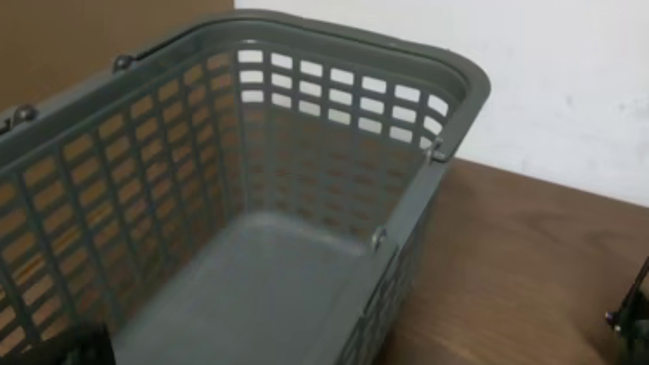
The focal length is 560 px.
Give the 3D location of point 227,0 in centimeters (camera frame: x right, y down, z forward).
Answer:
(-14.9, -28.1, 86.5)

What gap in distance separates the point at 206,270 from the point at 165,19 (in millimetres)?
343

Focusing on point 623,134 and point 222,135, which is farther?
point 623,134

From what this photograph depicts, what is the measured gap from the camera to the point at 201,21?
21.83 inches

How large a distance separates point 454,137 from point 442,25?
414mm

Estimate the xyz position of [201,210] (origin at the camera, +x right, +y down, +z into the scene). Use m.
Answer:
(-0.134, 0.029, 0.630)

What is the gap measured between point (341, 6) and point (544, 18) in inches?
11.37

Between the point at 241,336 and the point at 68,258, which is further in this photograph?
the point at 241,336

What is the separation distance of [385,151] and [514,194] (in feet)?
1.004

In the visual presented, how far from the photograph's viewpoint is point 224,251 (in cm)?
66.0

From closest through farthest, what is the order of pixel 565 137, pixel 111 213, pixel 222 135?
pixel 111 213, pixel 222 135, pixel 565 137

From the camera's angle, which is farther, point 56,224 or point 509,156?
point 509,156

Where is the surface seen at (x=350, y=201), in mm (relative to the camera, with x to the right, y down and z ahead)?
(30, 21, 634)

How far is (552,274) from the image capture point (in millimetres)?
669

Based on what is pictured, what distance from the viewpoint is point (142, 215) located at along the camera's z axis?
0.547 m

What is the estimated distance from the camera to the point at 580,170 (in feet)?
2.567

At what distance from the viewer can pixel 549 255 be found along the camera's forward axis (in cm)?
69.3

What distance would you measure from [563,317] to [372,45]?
14.51 inches

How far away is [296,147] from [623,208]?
1.565 feet

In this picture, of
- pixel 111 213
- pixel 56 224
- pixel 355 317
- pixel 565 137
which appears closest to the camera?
pixel 355 317

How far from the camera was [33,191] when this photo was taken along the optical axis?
0.424 m

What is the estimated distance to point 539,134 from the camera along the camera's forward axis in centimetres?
78.2

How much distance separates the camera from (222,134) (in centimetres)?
61.9
